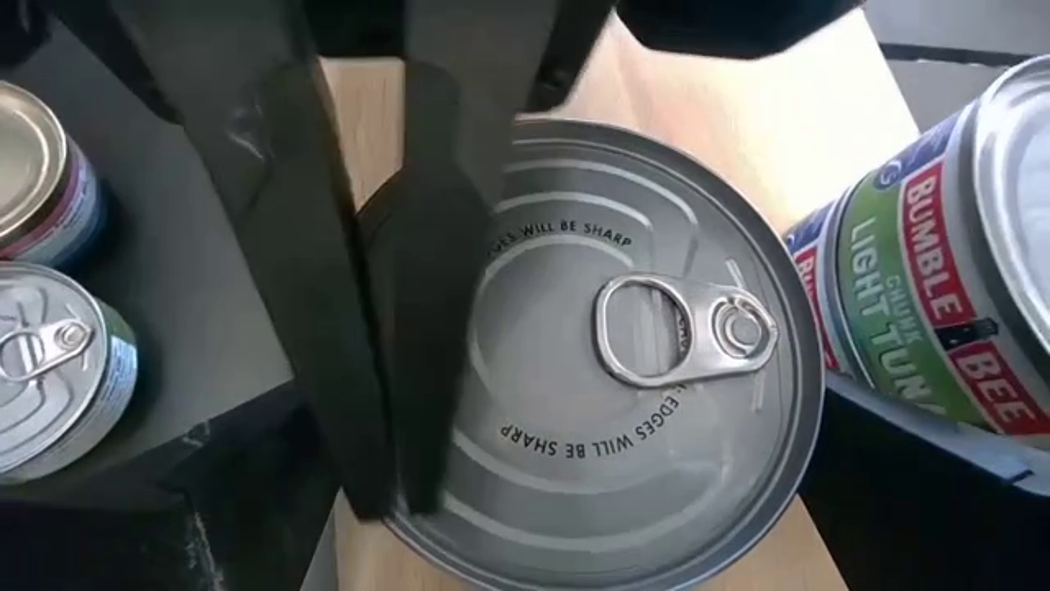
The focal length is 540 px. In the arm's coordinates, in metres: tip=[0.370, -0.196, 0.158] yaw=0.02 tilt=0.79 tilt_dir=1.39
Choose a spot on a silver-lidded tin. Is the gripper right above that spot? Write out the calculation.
Silver-lidded tin: pixel (632, 343)
Spot straight below the gripper: (573, 386)
Error right in the picture: about 0.005 m
Error up in the picture: about 0.003 m
Picture right, in the arm's axes = (cos(yaw), sin(yaw)) = (cos(0.02), sin(0.02)) = (1.000, 0.020)
Picture up, in the arm's axes = (-sin(yaw), cos(yaw)) = (-0.020, 1.000)
Move = error right * picture right + error up * picture up = 0.005 * (1.000, 0.020) + 0.003 * (-0.020, 1.000) = (0.005, 0.003) m
New position = tip + move = (0.370, -0.196) + (0.005, 0.003) = (0.375, -0.193) m
Distance to move = sqrt(0.005^2 + 0.003^2) = 0.006 m
Lined up (within 0.02 m)? 0.006 < 0.02, so yes
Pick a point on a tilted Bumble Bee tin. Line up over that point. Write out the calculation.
Tilted Bumble Bee tin: pixel (942, 281)
Spot straight below the gripper: (573, 386)
Error right in the picture: about 0.054 m
Error up in the picture: about 0.012 m
Picture right, in the arm's axes = (cos(yaw), sin(yaw)) = (cos(0.02), sin(0.02)) = (1.000, 0.020)
Picture up, in the arm's axes = (-sin(yaw), cos(yaw)) = (-0.020, 1.000)
Move = error right * picture right + error up * picture up = 0.054 * (1.000, 0.020) + 0.012 * (-0.020, 1.000) = (0.054, 0.013) m
New position = tip + move = (0.370, -0.196) + (0.054, 0.013) = (0.424, -0.183) m
Distance to move = sqrt(0.054^2 + 0.013^2) = 0.056 m
Lined up already (within 0.02 m)? 0.056 >= 0.02, so no
